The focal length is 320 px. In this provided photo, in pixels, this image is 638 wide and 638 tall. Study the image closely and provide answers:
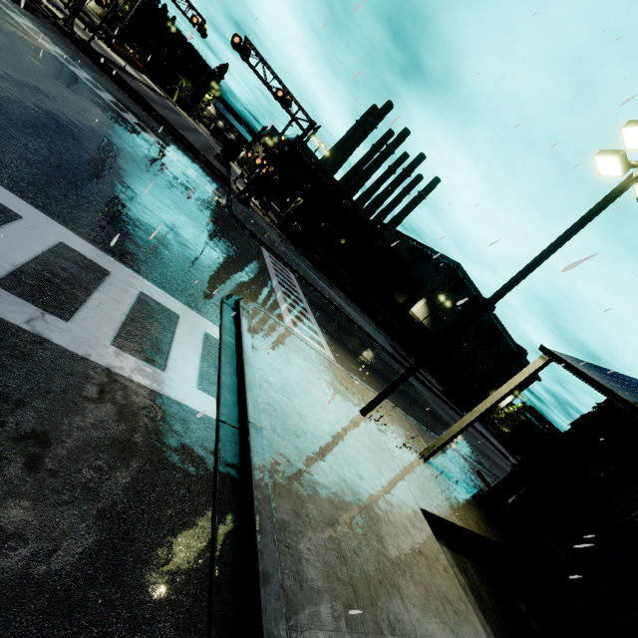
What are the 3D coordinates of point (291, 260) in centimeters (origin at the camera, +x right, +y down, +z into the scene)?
(-205, -436, 2383)

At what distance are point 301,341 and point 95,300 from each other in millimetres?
6414

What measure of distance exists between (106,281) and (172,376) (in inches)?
83.2

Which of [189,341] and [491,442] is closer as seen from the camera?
[189,341]

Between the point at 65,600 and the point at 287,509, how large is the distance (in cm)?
250

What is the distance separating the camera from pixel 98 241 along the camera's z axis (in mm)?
6203

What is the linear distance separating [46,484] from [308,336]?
10225 mm

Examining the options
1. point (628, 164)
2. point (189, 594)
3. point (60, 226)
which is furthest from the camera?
point (628, 164)

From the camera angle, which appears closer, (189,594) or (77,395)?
(189,594)

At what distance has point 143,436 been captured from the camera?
3.80 m

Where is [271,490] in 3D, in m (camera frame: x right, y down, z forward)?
(-0.65, 2.34, 4.35)

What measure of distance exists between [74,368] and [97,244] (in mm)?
3353

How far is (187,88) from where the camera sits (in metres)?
78.4

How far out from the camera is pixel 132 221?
8.09m

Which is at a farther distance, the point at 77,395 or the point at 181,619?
the point at 77,395

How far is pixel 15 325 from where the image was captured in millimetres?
3613

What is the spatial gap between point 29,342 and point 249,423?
296 cm

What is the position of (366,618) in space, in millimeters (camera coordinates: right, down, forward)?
(587, 3712, 3953)

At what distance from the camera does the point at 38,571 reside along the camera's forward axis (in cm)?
233

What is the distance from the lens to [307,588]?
3627 mm

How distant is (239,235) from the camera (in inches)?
683

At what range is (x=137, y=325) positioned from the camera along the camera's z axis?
523 cm

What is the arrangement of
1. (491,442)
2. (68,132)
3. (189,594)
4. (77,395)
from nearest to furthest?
(189,594) < (77,395) < (68,132) < (491,442)
